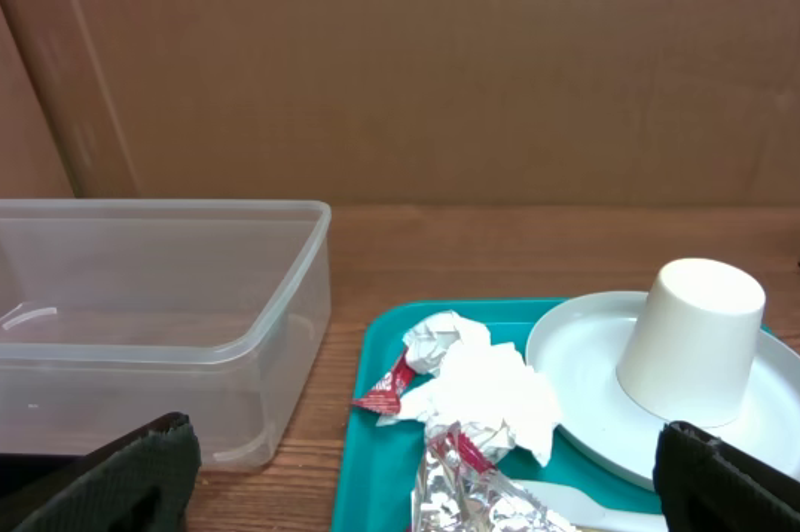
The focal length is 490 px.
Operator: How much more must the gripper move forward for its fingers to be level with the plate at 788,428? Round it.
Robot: 15 centimetres ahead.
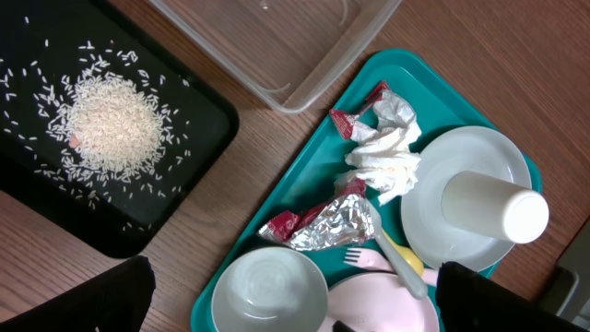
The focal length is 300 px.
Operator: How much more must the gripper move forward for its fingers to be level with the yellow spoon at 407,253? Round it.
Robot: 21 centimetres ahead.
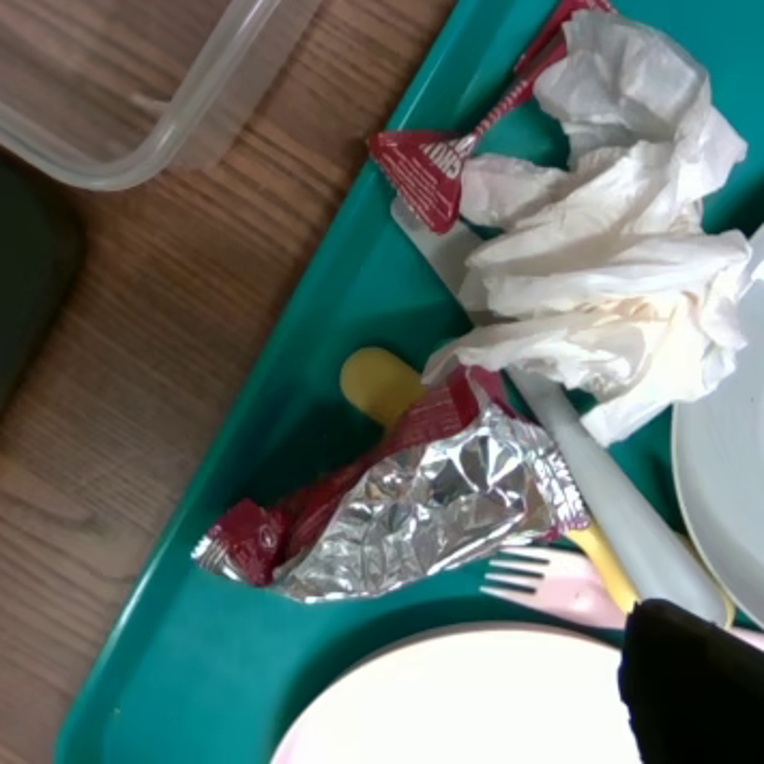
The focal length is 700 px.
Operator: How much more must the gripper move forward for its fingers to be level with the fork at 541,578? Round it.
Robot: 12 centimetres ahead.
